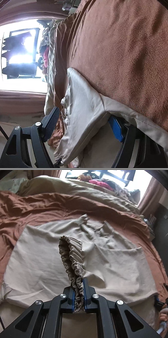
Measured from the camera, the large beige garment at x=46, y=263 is 7.9 in away.
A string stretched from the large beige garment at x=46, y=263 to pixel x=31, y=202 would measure 19.5 in.
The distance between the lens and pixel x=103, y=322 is 1.6 in.
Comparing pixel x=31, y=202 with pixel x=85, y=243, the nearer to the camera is pixel x=85, y=243.
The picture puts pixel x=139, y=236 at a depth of 20.7 in.
